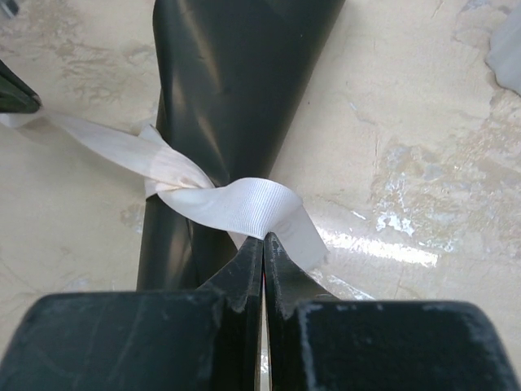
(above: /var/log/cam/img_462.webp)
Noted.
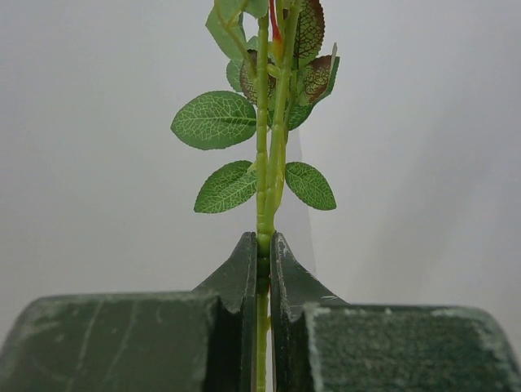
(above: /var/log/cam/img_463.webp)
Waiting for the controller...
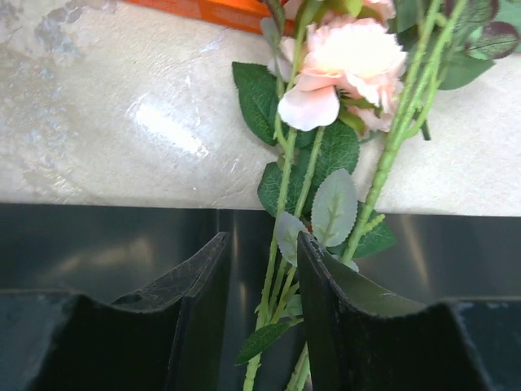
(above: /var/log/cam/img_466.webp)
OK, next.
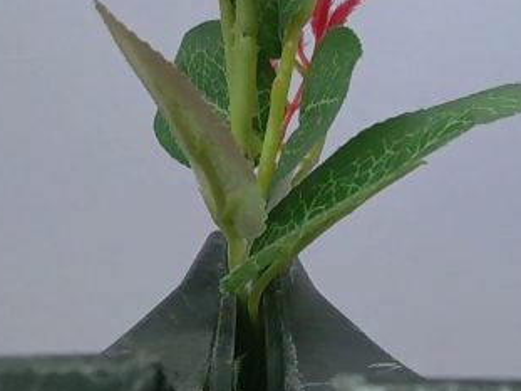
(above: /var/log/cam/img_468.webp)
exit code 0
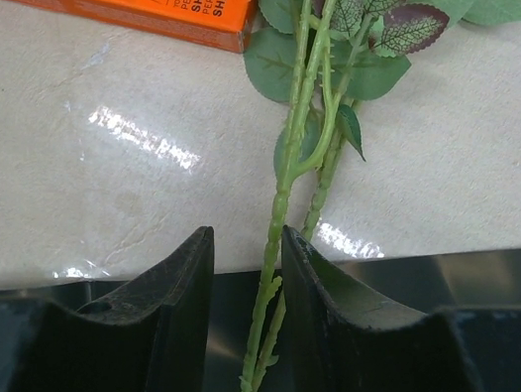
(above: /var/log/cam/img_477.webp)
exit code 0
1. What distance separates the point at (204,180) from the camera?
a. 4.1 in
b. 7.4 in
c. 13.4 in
b. 7.4 in
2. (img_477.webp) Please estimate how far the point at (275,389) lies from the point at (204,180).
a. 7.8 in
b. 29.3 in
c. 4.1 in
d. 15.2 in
c. 4.1 in
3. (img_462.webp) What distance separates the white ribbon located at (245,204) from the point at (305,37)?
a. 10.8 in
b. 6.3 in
b. 6.3 in
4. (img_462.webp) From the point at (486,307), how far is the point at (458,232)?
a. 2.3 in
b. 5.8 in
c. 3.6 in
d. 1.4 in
a. 2.3 in
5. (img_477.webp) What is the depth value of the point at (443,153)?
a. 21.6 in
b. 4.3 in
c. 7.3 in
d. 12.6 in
c. 7.3 in
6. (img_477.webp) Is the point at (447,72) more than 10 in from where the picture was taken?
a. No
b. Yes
a. No
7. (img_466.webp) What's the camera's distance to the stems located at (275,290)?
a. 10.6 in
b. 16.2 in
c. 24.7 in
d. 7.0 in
d. 7.0 in
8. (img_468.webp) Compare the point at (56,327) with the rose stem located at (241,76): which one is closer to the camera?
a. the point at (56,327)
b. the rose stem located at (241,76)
b. the rose stem located at (241,76)
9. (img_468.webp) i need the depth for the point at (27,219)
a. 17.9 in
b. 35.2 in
a. 17.9 in
